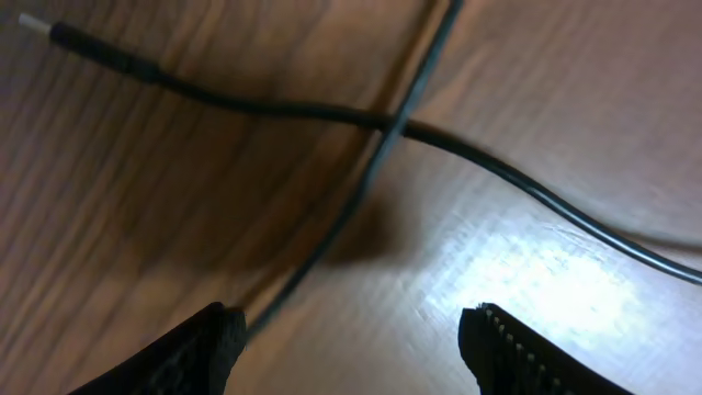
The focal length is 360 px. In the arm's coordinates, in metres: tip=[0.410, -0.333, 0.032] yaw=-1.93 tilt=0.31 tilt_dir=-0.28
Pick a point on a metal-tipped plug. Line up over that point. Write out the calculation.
Metal-tipped plug: pixel (40, 26)
Spot straight below the gripper: (353, 274)
Error right in the image ≈ -0.104 m
Error up in the image ≈ 0.085 m
Image right, in the arm's axes = (cos(yaw), sin(yaw)) = (cos(-1.93), sin(-1.93)) = (-0.352, -0.936)
Image up, in the arm's axes = (-sin(yaw), cos(yaw)) = (0.936, -0.352)
Move = error right · image right + error up · image up = -0.104 · (-0.352, -0.936) + 0.085 · (0.936, -0.352) = (0.116, 0.067) m
Target = tip + move = (0.410, -0.333) + (0.116, 0.067) = (0.526, -0.266) m
Distance to move = √(0.116² + 0.067²) = 0.134 m
Lined up before the move (within 0.02 m)? 0.134 ≥ 0.02, so no
